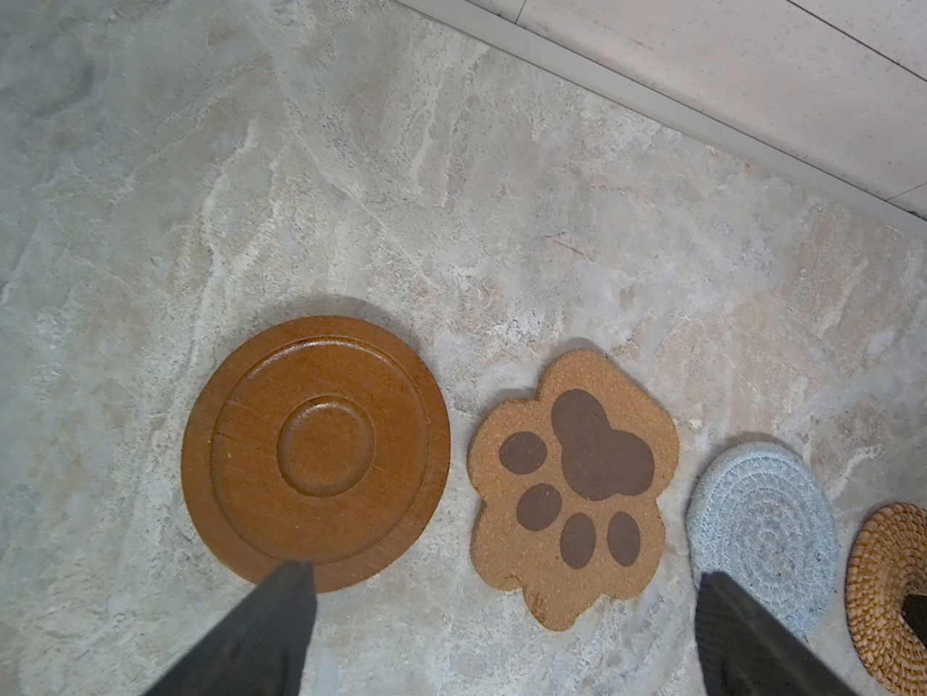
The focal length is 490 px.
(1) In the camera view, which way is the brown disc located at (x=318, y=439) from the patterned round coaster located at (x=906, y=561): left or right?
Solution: left
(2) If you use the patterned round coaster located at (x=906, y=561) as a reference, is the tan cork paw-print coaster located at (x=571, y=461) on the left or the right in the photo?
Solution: left
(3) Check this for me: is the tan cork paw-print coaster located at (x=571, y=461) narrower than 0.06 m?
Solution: no
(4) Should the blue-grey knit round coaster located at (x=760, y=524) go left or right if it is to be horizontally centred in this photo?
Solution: left
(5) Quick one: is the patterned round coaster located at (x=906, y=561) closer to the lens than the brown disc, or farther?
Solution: farther
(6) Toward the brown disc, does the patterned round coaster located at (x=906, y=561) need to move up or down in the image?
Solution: up
